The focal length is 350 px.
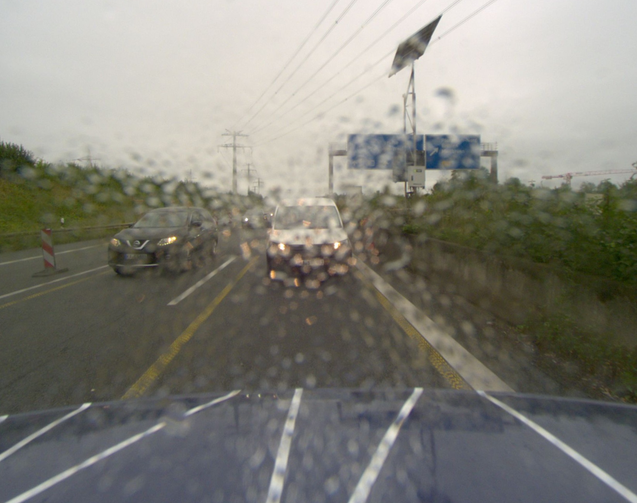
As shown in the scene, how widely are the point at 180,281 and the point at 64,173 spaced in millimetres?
34467

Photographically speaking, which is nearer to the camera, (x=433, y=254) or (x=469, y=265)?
(x=469, y=265)

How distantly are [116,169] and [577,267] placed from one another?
173 feet

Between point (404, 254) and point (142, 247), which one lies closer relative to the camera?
point (142, 247)

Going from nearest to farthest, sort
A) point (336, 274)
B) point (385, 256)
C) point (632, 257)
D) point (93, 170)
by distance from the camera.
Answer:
point (632, 257), point (336, 274), point (385, 256), point (93, 170)

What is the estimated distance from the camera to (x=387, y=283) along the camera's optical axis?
769 centimetres

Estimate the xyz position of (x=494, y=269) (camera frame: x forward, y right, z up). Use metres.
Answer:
(5.09, 2.41, -0.22)

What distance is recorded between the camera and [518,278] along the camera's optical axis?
453 cm

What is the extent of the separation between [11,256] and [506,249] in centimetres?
1733

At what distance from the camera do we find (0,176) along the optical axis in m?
25.0

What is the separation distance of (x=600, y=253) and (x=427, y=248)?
4.12m

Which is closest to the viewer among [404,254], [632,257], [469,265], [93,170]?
[632,257]

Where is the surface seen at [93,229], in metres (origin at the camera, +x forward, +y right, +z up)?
(21.08, -13.89, 1.36)

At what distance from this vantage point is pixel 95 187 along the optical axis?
36.3 meters

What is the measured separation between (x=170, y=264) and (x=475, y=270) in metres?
6.31

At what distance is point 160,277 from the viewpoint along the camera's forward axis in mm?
8938

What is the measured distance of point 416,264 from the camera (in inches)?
327

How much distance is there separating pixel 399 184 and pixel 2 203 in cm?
2541

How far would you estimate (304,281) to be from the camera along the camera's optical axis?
693cm

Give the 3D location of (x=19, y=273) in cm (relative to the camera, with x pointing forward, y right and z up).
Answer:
(988, -863, -62)

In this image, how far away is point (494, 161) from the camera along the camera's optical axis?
1720 inches

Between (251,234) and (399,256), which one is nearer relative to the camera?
(399,256)

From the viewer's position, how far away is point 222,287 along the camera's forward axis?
761cm
